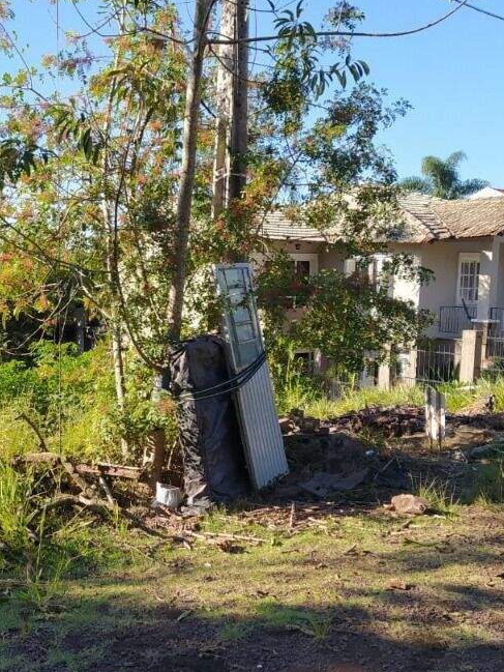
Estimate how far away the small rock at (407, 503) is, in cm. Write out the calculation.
Endpoints: (390, 506), (430, 506)
True span ≈ 30.8 cm
Span in pixels = 430 − 390 = 40 px
Focal length ≈ 850 px
Distance = focal length × true span ÷ span in pixels = 850 × 30.8 ÷ 40 = 654.5 cm
